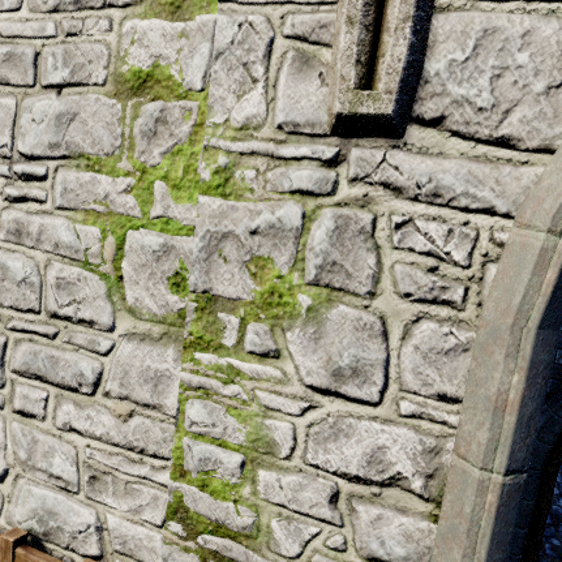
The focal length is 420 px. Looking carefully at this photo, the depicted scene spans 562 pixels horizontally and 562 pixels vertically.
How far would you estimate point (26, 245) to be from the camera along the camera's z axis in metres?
4.31

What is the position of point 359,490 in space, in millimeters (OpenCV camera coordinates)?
(591, 1581, 2960)

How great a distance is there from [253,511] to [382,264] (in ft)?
7.44

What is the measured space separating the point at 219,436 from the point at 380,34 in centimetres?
319

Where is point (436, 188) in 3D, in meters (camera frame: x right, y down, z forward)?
(1.04, -0.61, 2.75)

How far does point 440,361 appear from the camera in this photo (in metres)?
2.73

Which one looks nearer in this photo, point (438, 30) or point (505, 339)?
point (505, 339)

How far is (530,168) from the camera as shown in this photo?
8.28ft

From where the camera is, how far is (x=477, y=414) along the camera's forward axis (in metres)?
2.48

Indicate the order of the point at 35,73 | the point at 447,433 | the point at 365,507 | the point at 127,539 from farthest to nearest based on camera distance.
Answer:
the point at 35,73 → the point at 127,539 → the point at 365,507 → the point at 447,433

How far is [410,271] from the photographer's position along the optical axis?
2817mm

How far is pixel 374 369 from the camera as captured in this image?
2916mm

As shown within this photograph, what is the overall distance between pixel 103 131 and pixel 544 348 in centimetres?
385

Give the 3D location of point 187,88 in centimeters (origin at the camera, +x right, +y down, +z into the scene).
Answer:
(-72, -151, 356)

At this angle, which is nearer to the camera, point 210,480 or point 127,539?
point 210,480

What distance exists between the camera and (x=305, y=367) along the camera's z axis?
3.13m

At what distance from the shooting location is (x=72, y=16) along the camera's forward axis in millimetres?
4022

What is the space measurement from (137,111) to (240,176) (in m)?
1.14

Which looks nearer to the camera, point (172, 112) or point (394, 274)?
point (394, 274)

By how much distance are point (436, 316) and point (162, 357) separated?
2.33 m

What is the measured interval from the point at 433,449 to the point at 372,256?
4.69 ft

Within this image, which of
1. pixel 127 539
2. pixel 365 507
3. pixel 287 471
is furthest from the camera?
pixel 127 539

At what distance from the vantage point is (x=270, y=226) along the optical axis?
324 cm
